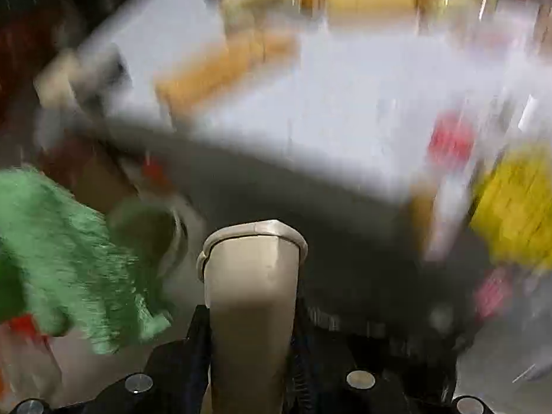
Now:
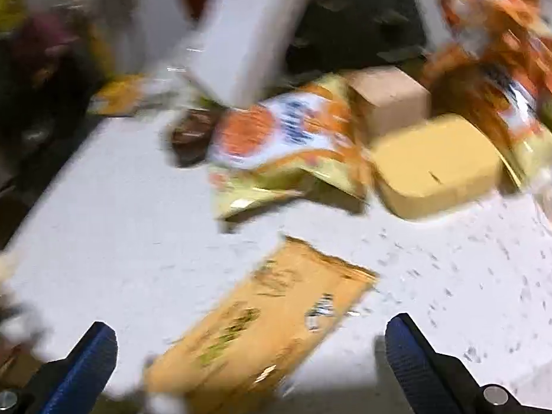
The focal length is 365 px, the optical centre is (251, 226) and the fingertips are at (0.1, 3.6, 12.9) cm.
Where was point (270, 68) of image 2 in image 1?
out of view
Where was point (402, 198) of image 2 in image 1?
[339, 9]
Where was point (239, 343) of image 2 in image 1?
[205, 69]
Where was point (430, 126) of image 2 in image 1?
out of view
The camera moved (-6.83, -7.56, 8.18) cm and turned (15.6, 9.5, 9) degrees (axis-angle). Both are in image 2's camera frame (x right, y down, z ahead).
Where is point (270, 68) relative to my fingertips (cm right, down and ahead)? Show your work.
In image 1: out of view, so can't triangulate
Depth ≈ 20.1 cm
Right of the camera ≈ 1.2 cm
Down from the camera ≈ -9.4 cm
From the fingertips = (right, down, depth) - fingertips = (1.2, -9.4, 20.1) - (0.1, 3.6, 12.9) = (1.1, -13.0, 7.2) cm
Between the fingers? no
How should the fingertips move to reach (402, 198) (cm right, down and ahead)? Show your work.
In image 1: (339, 9)
Lens distortion: significant, but it mostly cancels in the depth
Corrected for the turn = (339, 9) rotated by (-15.6, -9.5, -9) degrees = (247, 125)
Shift in x = 247 - 402 = -155 px
Pixels from centre = 247 - 251 = -4 px
Depth = (focal length · move right - pixels from centre · move ahead) / shift = (365 · (-6.83) - (-4) · 8.18) / (-155) = (-2492.95 - (-32.72)) / (-155) = -2460.23 / (-155) = 15.9 cm
Right of the camera ≈ 7.0 cm
Down from the camera ≈ -1.3 cm
From the fingertips = (right, down, depth) - fingertips = (7.0, -1.3, 15.9) - (0.1, 3.6, 12.9) = (6.9, -4.9, 3.0) cm
Between the fingers? no
